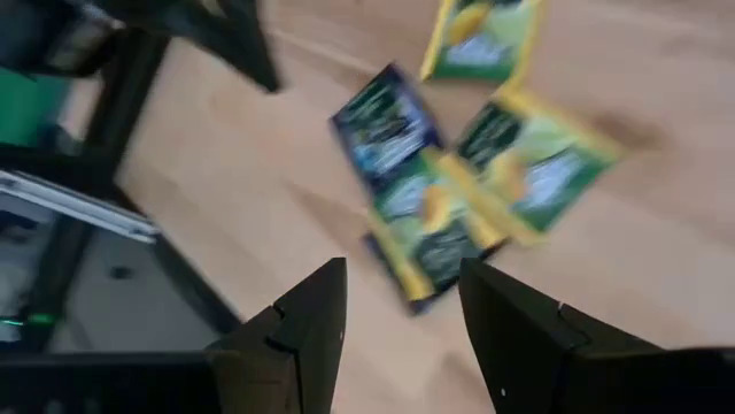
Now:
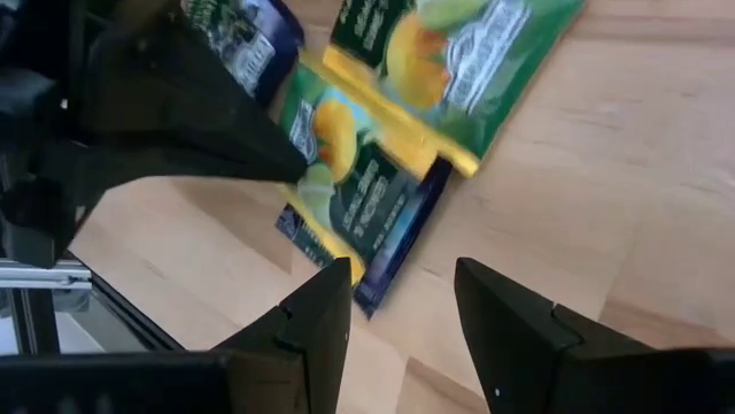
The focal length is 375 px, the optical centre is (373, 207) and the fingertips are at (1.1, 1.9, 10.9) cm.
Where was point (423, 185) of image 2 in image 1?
[487, 251]
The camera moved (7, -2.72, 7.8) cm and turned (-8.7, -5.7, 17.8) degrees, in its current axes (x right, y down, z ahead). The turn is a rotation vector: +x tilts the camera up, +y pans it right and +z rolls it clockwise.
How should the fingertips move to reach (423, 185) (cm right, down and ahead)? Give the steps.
Same point in image 1: (487, 251)
Lens distortion: small
Without the rotation = (487, 251) rotated by (8.7, 5.7, -17.8) degrees = (528, 151)
Shift in x = 528 − 423 = 105 px
Pixels from centre = 528 − 373 = 155 px
Depth = (focal length × move right − pixels from centre × move ahead) / shift = (375 × 7 − 155 × 7.8) / 105 = (2625 − 1209) / 105 = 1416 / 105 = 13.5 cm
Right of the camera = (x − centre x) × depth / focal length = (423 − 373) × 13.5 / 375 = 1.8 cm
Down from the camera = (y − centre y) × depth / focal length = (185 − 207) × 13.5 / 375 = -0.8 cm
Offset = (right, down, depth) − fingertips = (1.8, -0.8, 13.5) − (1.1, 1.9, 10.9) = (0.7, -2.7, 2.6) cm
Is that point where the fingertips would close? no
